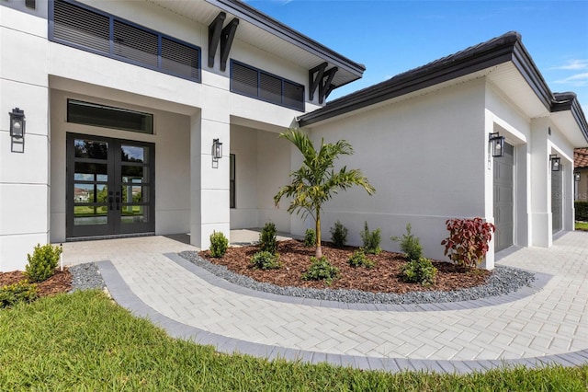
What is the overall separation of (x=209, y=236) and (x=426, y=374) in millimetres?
6527

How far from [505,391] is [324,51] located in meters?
10.8

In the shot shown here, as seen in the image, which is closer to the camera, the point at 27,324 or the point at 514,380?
the point at 514,380

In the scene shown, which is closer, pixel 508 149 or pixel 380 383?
pixel 380 383

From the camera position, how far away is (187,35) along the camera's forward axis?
7.94 meters

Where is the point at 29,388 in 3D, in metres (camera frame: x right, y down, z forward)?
(-2.13, 1.55, 2.17)

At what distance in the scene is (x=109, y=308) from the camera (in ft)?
12.3

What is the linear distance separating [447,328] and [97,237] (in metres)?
10.5

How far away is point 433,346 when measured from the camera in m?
2.95

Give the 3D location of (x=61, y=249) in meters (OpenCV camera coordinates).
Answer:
(-4.66, 1.07, 5.38)

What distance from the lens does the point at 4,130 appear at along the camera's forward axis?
5445mm

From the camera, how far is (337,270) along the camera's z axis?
209 inches

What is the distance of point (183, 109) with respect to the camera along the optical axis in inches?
320

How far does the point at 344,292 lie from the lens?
14.7 feet

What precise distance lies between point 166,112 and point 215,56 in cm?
351

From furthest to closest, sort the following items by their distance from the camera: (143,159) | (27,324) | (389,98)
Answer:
(143,159) > (389,98) > (27,324)

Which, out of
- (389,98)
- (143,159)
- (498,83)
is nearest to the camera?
(498,83)

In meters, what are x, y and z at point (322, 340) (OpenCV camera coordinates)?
(0.33, 1.65, 3.06)

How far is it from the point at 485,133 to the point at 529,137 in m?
4.57

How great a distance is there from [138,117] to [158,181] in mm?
2486

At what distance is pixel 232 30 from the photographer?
7.96 metres

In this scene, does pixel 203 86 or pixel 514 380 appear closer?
pixel 514 380

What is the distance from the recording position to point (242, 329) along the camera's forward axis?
130 inches
